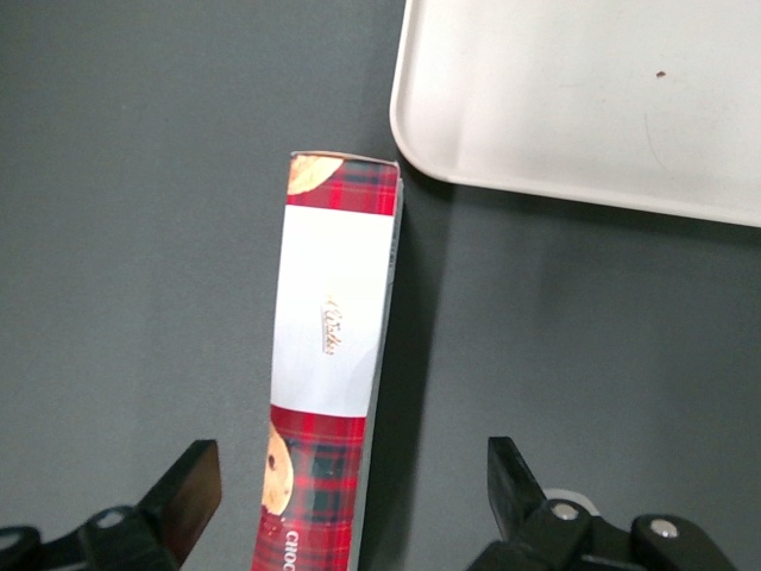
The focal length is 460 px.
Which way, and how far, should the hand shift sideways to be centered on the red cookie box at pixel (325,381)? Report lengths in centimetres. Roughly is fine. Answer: Left: 1 cm
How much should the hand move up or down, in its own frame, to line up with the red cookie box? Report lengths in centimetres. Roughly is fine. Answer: Up: 2 cm
